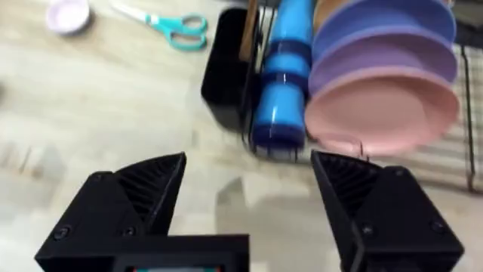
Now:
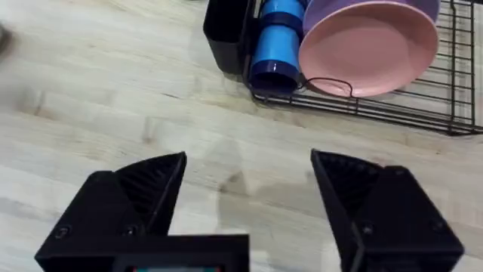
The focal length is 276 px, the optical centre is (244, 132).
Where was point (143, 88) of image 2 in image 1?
[137, 145]
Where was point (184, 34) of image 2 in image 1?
[182, 85]
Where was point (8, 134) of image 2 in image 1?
out of view
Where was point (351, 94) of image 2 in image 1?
[361, 152]
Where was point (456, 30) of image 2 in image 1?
[468, 78]
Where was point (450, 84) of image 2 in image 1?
[466, 137]
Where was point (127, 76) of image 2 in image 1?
[120, 132]
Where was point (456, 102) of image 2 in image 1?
[474, 157]
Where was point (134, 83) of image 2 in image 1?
[128, 139]
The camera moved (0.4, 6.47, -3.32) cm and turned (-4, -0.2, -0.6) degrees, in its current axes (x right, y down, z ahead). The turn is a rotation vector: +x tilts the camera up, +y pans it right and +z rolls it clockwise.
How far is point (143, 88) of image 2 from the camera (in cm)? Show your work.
Same point in image 1: (137, 145)
Lens distortion: small
Without the rotation = (137, 145) rotated by (4, 0.2, 0.6) degrees = (138, 125)
Disparity in y = 125 - 88 = 37 px
Pixels from centre = 125 - 132 = -7 px
Depth = (focal length * move down - pixels from centre * move ahead) / disparity = (276 * 6.47 - (-7) * (-3.32)) / 37 = (1785.72 - 23.24) / 37 = 1762.48 / 37 = 47.6 cm
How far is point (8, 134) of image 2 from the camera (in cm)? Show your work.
Same point in image 1: out of view, so can't triangulate
Depth by eye ~ 46.3 cm
